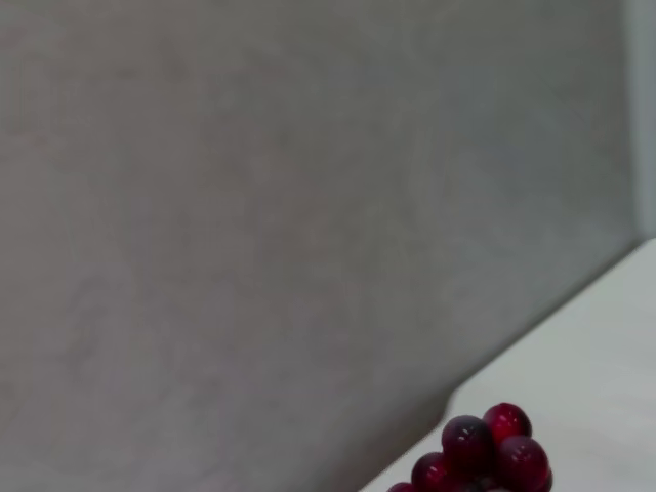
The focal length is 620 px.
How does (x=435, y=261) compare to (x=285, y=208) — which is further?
(x=435, y=261)

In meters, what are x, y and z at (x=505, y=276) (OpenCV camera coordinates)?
(0.213, 0.032, 0.723)

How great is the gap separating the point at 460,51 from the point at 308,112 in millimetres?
184

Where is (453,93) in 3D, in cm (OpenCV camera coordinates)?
(12.7, -14.9, 60.2)

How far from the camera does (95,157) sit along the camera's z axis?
1.386ft

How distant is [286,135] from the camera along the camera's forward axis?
1.645 ft

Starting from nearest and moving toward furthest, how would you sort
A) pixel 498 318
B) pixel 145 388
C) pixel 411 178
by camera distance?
pixel 145 388, pixel 411 178, pixel 498 318

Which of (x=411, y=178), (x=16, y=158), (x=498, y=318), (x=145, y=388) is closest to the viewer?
(x=16, y=158)

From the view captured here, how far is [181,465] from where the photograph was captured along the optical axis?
51.1cm

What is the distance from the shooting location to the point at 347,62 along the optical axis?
522mm

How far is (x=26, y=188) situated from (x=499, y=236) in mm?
486

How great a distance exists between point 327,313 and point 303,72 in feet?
0.694

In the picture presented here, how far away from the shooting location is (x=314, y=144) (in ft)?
1.701

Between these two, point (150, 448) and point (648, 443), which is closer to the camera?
point (150, 448)

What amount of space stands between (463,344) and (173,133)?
16.48 inches

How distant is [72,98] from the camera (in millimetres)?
407

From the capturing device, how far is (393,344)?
0.632 meters

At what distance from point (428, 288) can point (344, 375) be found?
0.128 metres

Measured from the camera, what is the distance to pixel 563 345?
0.774 metres

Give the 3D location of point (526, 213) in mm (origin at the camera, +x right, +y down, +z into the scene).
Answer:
(234, -40, 716)

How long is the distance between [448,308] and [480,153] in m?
0.167

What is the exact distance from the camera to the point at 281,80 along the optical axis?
48.8cm

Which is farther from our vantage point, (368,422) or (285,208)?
(368,422)
